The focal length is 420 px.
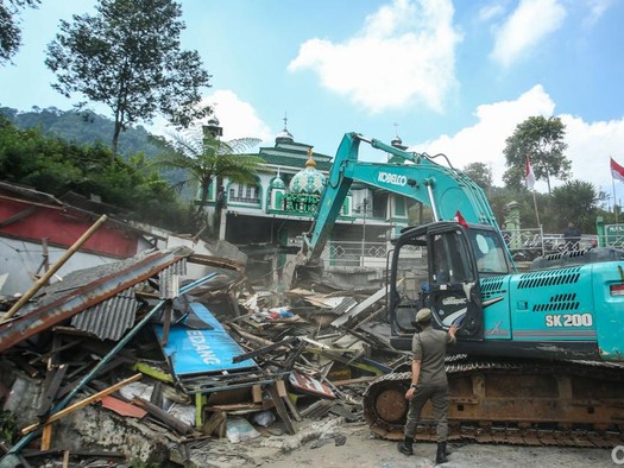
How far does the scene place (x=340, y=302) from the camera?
11192 mm

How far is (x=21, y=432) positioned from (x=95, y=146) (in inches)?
616

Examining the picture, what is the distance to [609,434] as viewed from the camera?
15.9 ft

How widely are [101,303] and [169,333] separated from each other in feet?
3.70

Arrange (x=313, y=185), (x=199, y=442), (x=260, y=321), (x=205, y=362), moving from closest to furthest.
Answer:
1. (x=199, y=442)
2. (x=205, y=362)
3. (x=260, y=321)
4. (x=313, y=185)

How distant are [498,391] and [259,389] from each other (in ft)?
10.5

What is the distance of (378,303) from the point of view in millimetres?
10264

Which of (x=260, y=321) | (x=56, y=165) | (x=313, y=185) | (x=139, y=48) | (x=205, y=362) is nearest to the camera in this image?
(x=205, y=362)

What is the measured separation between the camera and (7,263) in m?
11.0

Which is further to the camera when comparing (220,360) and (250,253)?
(250,253)

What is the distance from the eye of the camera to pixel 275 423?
20.2 feet

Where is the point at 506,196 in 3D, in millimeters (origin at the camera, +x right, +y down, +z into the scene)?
(16795, -3218, 35480)

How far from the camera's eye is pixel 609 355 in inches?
157

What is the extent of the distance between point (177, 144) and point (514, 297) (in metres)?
16.2

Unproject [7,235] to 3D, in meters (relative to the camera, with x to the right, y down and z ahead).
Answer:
(-7.50, 0.05, 11.05)

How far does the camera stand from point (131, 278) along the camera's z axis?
6877 millimetres

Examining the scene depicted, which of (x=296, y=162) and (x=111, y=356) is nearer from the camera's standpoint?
(x=111, y=356)

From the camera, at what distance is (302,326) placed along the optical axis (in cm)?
1047

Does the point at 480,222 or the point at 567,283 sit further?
the point at 480,222

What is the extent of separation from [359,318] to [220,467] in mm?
5641

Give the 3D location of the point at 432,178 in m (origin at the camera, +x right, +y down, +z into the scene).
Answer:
(2.17, -0.99, 7.51)

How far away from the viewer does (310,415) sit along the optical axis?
21.3 feet

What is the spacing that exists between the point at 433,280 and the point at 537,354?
1519mm
